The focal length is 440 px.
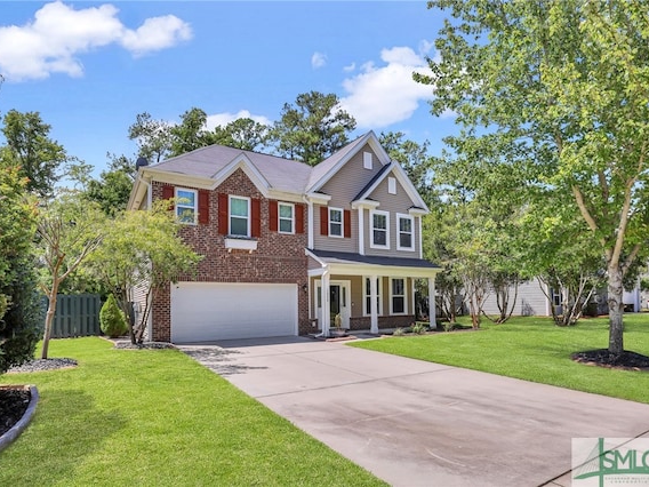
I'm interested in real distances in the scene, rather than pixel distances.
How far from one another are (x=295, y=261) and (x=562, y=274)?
14.0 meters

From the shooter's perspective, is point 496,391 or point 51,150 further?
point 51,150

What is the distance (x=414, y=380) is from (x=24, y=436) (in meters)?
6.66

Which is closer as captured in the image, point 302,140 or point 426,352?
point 426,352

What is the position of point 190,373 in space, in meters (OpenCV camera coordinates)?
(-2.80, 2.70, 9.18)

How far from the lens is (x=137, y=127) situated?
33619 mm

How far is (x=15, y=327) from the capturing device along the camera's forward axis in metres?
6.75

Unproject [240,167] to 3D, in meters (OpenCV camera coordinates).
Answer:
(-3.21, -2.90, 16.82)

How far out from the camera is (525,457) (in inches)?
190

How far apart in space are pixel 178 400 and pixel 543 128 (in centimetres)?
1113

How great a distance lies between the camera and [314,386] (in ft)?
27.2

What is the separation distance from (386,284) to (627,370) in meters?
12.0

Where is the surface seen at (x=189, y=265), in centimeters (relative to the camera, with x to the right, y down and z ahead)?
(-405, 67, 1317)

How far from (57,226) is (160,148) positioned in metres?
23.8

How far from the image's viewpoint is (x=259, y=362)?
1089 cm

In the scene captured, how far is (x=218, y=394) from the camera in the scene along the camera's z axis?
726cm

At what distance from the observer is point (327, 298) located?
16954mm

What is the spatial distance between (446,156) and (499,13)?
13.6 ft

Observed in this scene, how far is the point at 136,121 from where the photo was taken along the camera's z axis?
33619 millimetres

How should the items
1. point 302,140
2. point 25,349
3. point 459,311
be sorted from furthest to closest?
1. point 302,140
2. point 459,311
3. point 25,349

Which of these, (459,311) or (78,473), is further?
(459,311)

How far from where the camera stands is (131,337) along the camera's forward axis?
13641 millimetres

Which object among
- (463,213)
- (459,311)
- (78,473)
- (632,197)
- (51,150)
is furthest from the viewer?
(459,311)
